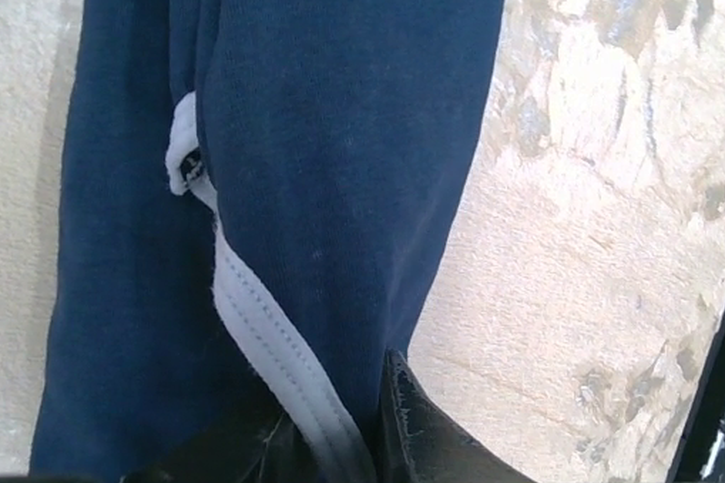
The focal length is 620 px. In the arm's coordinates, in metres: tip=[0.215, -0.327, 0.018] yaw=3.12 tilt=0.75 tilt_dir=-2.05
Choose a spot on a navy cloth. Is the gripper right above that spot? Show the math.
Navy cloth: pixel (312, 17)
Spot straight below the gripper: (337, 345)
Offset right in the image ≈ -0.015 m
Offset up in the image ≈ 0.073 m
Image right, in the arm's axes = (cos(yaw), sin(yaw)) = (cos(3.12), sin(3.12)) = (-1.000, 0.022)
Image up, in the arm's axes = (-sin(yaw), cos(yaw)) = (-0.022, -1.000)
Move = offset right · image right + offset up · image up = -0.015 · (-1.000, 0.022) + 0.073 · (-0.022, -1.000) = (0.013, -0.073) m
Goal = tip + move = (0.215, -0.327) + (0.013, -0.073) = (0.228, -0.400) m
Distance to move = √(0.013² + (-0.073)²) = 0.074 m
Lined up (within 0.02 m)? 0.074 ≥ 0.02, so no
